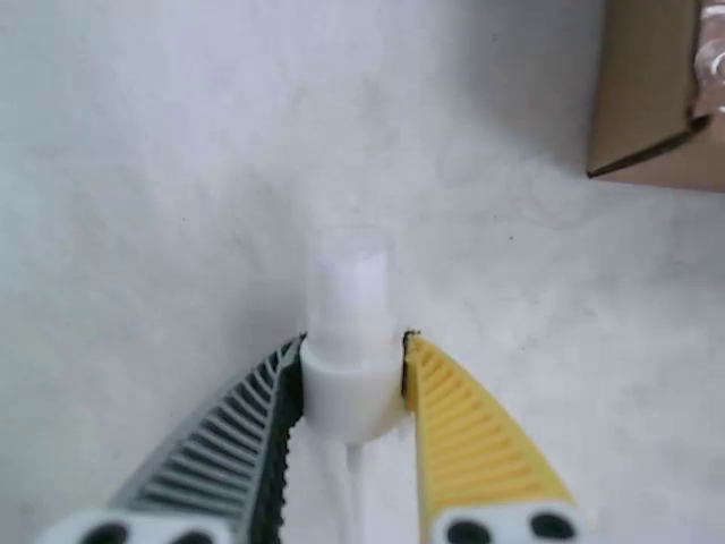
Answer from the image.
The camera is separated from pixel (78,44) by 16 centimeters.
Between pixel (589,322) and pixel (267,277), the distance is 9 centimeters.
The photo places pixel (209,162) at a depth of 15 centimeters.
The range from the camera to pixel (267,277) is 15 centimeters.
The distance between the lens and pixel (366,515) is 15 centimeters.
